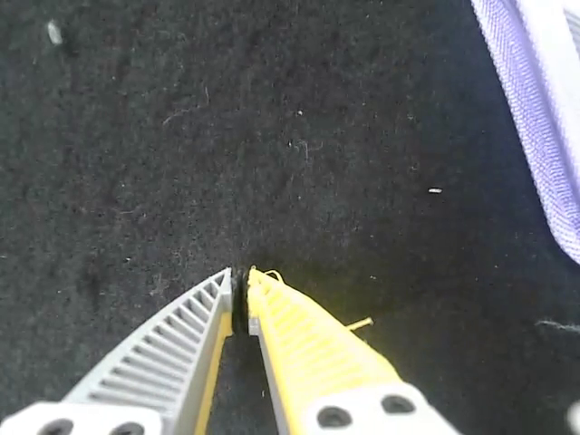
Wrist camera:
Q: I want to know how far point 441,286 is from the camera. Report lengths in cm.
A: 13.8 centimeters
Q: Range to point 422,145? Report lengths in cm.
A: 14.3 centimeters
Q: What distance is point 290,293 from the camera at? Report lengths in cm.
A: 11.6 centimeters
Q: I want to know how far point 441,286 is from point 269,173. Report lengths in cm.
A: 6.9 centimeters
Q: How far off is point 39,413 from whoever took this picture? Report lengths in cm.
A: 7.0 centimeters
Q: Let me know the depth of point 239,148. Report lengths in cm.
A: 14.5 centimeters
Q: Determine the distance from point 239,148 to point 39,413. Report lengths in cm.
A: 9.8 centimeters
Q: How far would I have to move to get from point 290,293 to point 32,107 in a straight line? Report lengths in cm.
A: 11.4 centimeters
